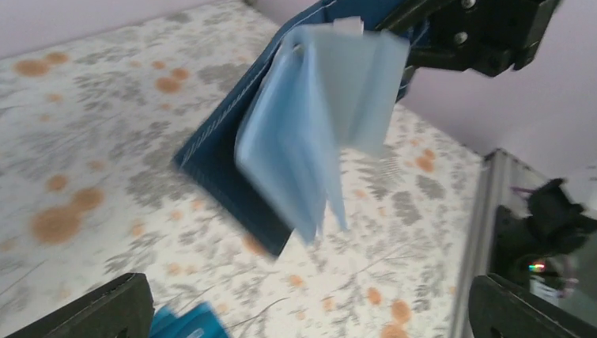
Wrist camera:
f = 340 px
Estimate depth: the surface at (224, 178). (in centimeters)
15.4

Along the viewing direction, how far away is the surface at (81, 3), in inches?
20.9

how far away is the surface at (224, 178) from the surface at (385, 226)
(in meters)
0.410

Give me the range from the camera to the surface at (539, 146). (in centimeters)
75.4

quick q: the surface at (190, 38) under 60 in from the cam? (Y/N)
Y

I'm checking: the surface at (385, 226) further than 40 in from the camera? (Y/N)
N

